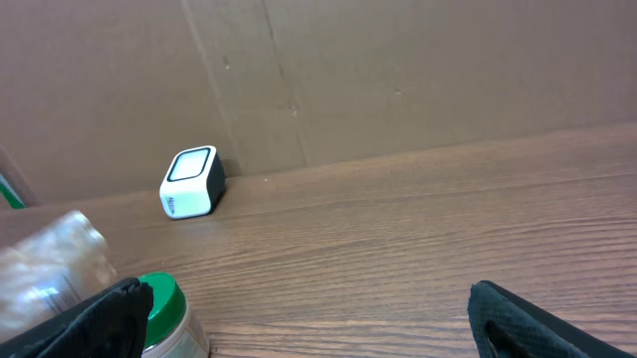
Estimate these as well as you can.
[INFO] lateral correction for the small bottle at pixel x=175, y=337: left
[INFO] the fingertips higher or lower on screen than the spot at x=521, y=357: higher
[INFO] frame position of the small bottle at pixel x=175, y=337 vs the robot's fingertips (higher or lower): lower
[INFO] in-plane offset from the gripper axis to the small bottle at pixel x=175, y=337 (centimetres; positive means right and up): -11.2, -15.1
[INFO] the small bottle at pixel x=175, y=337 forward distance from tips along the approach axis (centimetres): 10.7
